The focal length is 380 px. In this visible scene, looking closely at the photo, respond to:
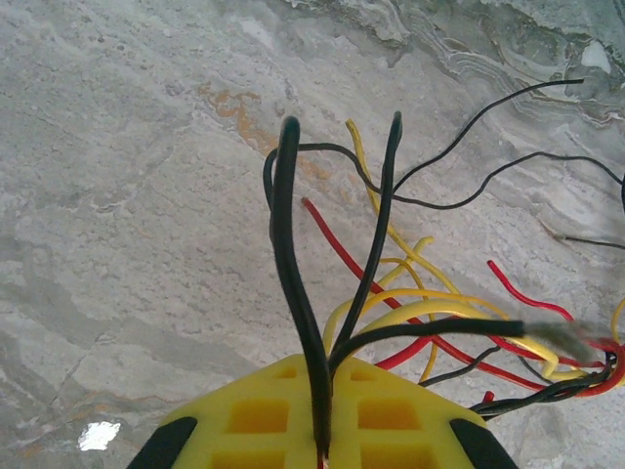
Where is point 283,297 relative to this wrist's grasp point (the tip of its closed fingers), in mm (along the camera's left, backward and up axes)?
(17, -82, 7)

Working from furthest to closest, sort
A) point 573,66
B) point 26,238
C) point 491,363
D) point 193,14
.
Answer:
point 573,66, point 491,363, point 193,14, point 26,238

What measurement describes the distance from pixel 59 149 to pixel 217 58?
0.078 metres

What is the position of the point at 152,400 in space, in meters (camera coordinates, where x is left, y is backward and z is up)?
(0.069, -0.159, -0.069)

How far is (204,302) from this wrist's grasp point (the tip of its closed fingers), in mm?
89

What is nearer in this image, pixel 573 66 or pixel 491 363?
pixel 491 363

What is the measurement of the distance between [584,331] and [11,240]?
28.3 centimetres

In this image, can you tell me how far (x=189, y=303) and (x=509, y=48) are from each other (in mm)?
215

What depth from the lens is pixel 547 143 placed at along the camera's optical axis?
0.214 m

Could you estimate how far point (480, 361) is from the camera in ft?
0.643

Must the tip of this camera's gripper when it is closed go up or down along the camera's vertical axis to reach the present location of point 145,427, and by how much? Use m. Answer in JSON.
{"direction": "down", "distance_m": 0.045}

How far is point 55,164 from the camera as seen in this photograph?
0.156 metres

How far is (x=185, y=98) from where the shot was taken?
0.170 meters

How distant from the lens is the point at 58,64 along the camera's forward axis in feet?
0.520

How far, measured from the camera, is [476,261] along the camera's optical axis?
0.199 m

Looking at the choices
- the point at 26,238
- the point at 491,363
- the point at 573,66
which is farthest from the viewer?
the point at 573,66

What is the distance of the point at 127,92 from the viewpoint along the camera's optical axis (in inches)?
6.46

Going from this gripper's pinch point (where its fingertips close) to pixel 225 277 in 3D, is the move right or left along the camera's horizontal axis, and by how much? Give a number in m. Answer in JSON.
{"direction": "left", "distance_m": 0.042}

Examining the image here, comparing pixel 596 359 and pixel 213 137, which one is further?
pixel 596 359

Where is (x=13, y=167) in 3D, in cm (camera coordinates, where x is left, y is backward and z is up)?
(12.2, -15.2, 2.7)

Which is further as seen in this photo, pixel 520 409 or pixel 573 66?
pixel 573 66

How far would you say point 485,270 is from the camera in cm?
20.0

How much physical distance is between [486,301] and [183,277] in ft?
0.495

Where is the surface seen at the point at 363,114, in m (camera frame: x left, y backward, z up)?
(-0.023, -0.189, 0.059)

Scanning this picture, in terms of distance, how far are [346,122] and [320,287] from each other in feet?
0.263

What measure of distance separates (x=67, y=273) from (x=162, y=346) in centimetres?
4.9

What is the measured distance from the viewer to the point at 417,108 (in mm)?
196
